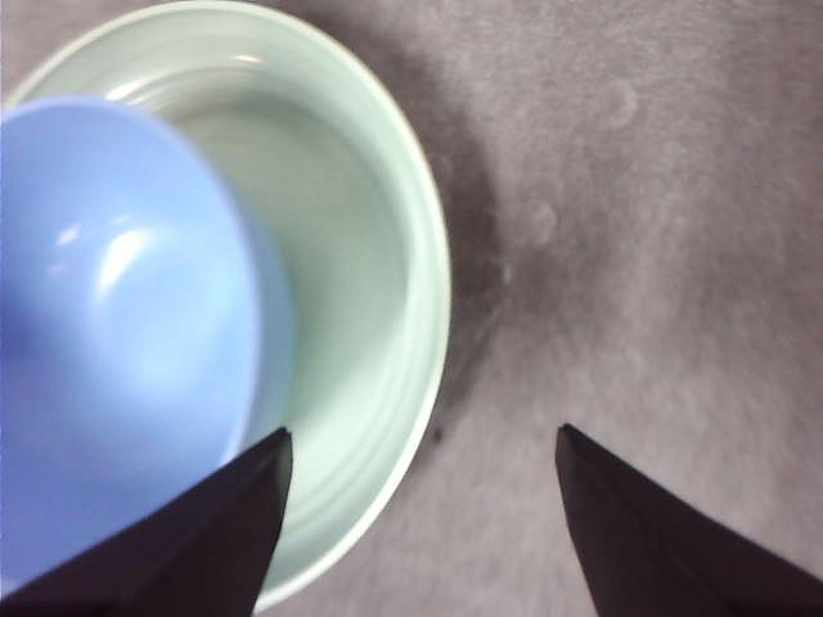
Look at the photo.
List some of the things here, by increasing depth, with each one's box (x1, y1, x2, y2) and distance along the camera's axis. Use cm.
- light green plate: [9, 1, 450, 609], 20.7 cm
- blue cup: [0, 98, 293, 594], 21.7 cm

